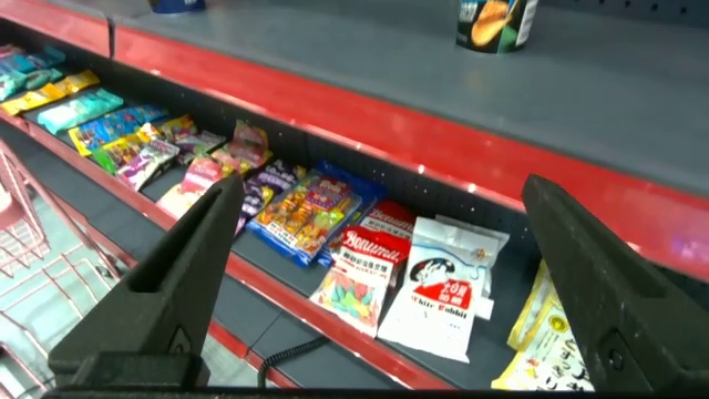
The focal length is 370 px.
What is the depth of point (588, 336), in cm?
8.9
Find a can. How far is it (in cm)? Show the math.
Pixel: (493, 20)
Edge pixels: (458, 26), (530, 26)
Span in the image = 530 − 458 = 72 px
True span ≈ 6.1 cm
Depth = focal length × true span / span in the image = 370 × 6.1 / 72 = 31.3 cm
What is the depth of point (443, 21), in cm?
42.1
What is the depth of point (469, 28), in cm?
32.4
